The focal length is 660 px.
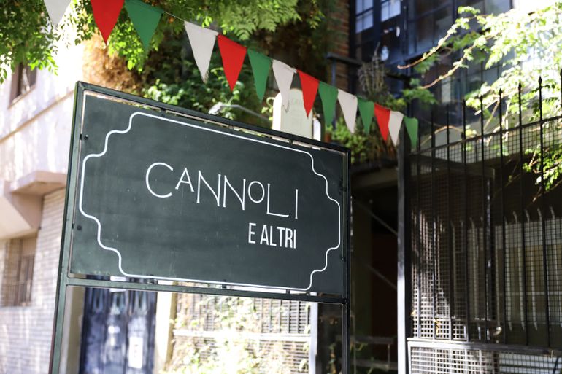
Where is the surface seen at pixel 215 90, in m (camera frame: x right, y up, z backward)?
(-0.96, 1.41, -9.66)

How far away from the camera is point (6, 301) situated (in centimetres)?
1235

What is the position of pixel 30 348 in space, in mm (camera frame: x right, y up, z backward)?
(-4175, -2686, -10961)

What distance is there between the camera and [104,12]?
4.09m

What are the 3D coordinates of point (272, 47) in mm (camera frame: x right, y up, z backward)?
(-132, 2201, -10336)

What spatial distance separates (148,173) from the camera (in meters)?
3.23

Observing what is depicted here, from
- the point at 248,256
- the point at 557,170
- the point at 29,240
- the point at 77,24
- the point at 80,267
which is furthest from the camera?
the point at 29,240

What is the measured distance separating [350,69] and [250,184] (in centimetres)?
707

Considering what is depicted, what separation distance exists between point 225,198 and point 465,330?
9.37 feet

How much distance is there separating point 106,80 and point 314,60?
10.6ft

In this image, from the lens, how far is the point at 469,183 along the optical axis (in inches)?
291

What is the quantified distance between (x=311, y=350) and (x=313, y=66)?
5.18 meters

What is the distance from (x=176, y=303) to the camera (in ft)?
31.1

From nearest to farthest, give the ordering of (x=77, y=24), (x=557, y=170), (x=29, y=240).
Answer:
(x=557, y=170) < (x=77, y=24) < (x=29, y=240)

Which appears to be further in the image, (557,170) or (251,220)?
(557,170)

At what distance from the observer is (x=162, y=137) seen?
3.33 metres

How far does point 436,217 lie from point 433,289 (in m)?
0.69

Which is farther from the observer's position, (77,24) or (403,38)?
(403,38)

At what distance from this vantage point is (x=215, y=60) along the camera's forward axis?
9.86 metres

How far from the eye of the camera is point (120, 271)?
306cm

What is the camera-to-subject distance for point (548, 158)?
18.9 feet

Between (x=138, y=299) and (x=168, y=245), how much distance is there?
7.48m

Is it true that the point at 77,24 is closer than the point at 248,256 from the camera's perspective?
No
